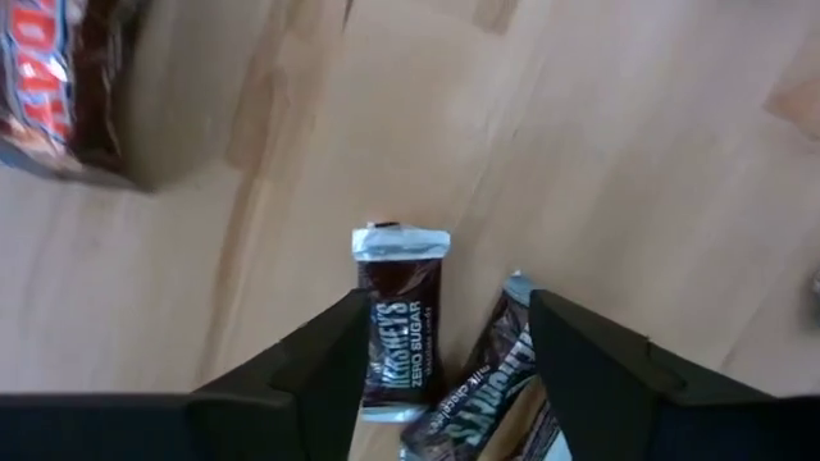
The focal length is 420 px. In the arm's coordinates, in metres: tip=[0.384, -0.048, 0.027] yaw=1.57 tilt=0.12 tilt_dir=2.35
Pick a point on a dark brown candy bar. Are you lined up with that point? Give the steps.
Dark brown candy bar: at (400, 251)
Spot straight below the gripper: (439, 276)
Gap right in the picture ≈ -0.012 m
Gap up in the picture ≈ 0.009 m
Picture right, in the arm's axes = (cos(yaw), sin(yaw)) = (cos(1.57), sin(1.57)) = (0.001, 1.000)
Picture up, in the arm's axes = (-sin(yaw), cos(yaw)) = (-1.000, 0.001)
Move = gap right × picture right + gap up × picture up = -0.012 × (0.001, 1.000) + 0.009 × (-1.000, 0.001) = (-0.009, -0.012) m
Target = tip + move = (0.384, -0.048) + (-0.009, -0.012) = (0.375, -0.060) m
Distance to move = √((-0.009)² + (-0.012)²) = 0.015 m
Lined up (within 0.02 m)? 0.015 < 0.02, so yes
